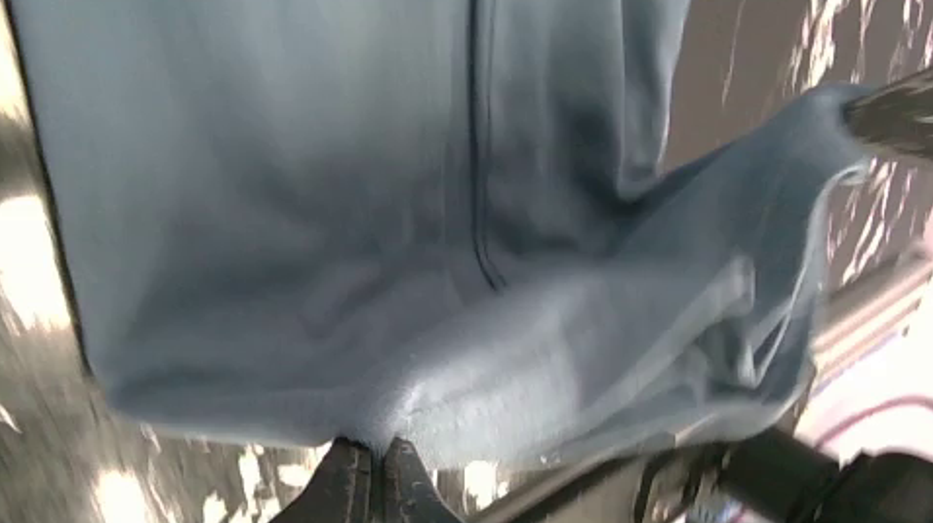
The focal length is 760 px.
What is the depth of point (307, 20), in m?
0.208
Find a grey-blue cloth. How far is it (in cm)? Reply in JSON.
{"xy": [354, 116], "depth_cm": 22.8}
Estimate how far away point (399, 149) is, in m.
0.243
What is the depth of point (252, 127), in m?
0.211
